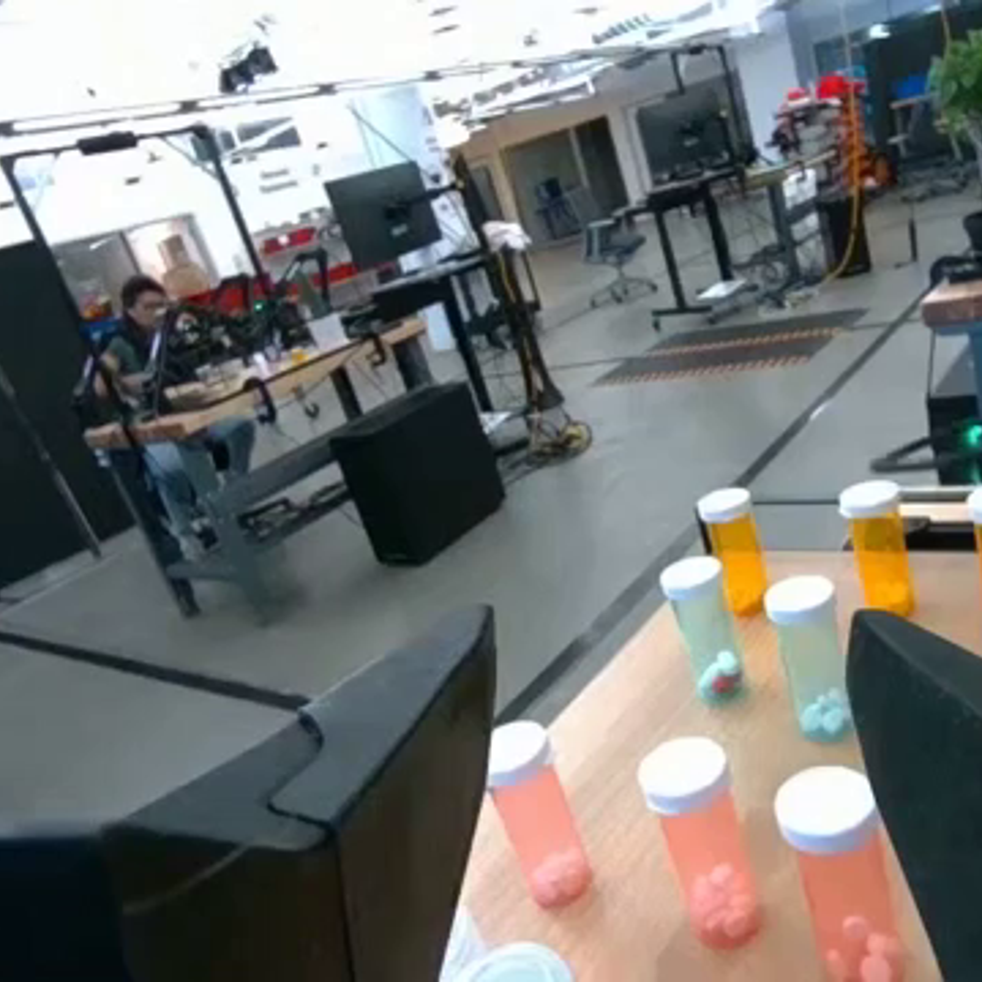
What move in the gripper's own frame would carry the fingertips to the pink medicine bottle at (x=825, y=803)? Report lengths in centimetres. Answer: The gripper should go 4.7 centimetres right, 10.1 centimetres down and 9.6 centimetres forward.
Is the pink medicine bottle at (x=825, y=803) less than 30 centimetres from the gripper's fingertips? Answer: Yes.
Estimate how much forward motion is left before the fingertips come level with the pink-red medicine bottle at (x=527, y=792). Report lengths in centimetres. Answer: 14.0 centimetres ahead.
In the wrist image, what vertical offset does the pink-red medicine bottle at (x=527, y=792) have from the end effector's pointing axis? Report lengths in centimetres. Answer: Around 13.2 centimetres down, I think.
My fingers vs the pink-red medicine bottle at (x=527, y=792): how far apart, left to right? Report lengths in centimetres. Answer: Estimate: 3.7 centimetres left.
